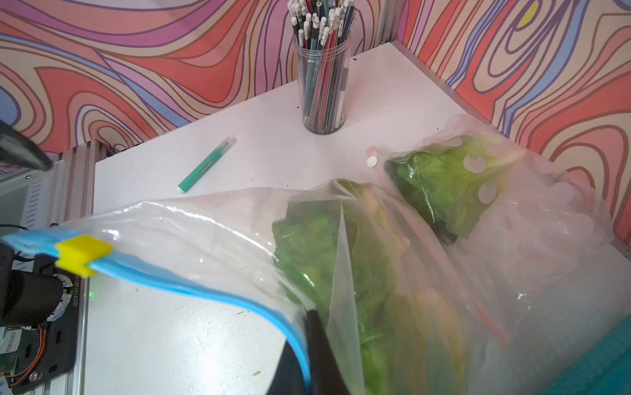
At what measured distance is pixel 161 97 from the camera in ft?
1.520

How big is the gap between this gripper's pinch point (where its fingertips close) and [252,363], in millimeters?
241

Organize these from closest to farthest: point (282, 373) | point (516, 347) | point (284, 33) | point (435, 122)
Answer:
point (282, 373), point (516, 347), point (435, 122), point (284, 33)

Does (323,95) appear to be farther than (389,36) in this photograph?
No

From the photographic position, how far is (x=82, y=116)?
1.404 feet

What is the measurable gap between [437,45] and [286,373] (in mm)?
599

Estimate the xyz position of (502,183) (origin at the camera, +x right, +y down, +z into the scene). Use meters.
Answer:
(0.237, -0.015, 0.263)

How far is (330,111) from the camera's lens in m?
0.390

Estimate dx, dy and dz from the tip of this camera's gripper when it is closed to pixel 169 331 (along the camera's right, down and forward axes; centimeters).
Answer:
(-18.6, 12.1, 20.6)

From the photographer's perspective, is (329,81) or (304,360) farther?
(329,81)

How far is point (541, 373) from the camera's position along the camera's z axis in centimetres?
24.5

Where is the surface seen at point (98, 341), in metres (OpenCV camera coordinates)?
(-0.284, 0.186, 0.304)

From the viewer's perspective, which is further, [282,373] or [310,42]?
[310,42]

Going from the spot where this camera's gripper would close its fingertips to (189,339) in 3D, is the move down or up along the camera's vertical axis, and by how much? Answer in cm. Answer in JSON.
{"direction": "down", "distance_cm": 12.7}

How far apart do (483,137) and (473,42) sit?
229 millimetres

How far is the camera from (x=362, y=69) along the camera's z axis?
19.55 inches

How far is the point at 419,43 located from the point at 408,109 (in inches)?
7.25

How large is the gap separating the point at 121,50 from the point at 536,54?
2.175 feet

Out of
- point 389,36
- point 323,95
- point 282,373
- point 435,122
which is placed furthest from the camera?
point 389,36

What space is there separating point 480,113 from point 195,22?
21.98 inches

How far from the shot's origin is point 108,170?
436 millimetres

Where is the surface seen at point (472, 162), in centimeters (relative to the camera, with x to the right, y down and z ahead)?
(20.3, -3.9, 26.6)

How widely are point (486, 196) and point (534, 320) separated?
154mm

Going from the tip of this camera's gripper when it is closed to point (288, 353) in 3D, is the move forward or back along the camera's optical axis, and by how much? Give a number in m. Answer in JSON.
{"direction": "back", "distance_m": 0.024}

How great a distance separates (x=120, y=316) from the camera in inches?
12.44

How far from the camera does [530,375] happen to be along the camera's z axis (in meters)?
0.246

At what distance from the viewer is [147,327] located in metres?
0.306
